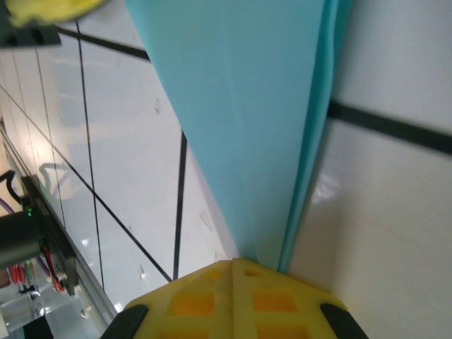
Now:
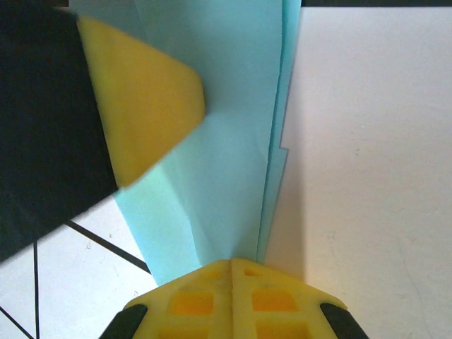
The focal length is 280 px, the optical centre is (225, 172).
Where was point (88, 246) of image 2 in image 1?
[118, 63]
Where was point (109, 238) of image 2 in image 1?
[134, 41]
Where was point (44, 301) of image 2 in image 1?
[93, 146]
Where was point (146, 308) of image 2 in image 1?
on the gripper
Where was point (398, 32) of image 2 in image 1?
out of view
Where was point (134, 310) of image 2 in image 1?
on the gripper
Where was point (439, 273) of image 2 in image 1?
out of view
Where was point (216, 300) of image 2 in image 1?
on the gripper
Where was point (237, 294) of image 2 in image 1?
on the gripper
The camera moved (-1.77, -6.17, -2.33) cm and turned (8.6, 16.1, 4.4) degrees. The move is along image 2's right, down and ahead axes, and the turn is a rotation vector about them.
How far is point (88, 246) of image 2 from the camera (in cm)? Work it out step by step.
In image 1: (118, 63)
Lens distortion: small
With the camera's turn undone = (118, 63) rotated by (-8.6, -16.1, -4.4) degrees = (14, 108)
Disparity in y = 108 - 246 = -138 px
Pixels from centre = 108 - 172 = -64 px
Depth = (focal length * move down - pixels from centre * move ahead) / disparity = (280 * (-6.17) - (-64) * (-2.33)) / (-138) = (-1727.6 - 149.12) / (-138) = -1876.72 / (-138) = 13.6 cm
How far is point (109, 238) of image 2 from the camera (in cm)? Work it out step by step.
In image 1: (134, 41)
Lens distortion: small
With the camera's turn undone = (134, 41) rotated by (-8.6, -16.1, -4.4) degrees = (35, 85)
Disparity in y = 85 - 238 = -153 px
Pixels from centre = 85 - 172 = -87 px
Depth = (focal length * move down - pixels from centre * move ahead) / disparity = (280 * (-6.17) - (-87) * (-2.33)) / (-153) = (-1727.6 - 202.71) / (-153) = -1930.31 / (-153) = 12.6 cm
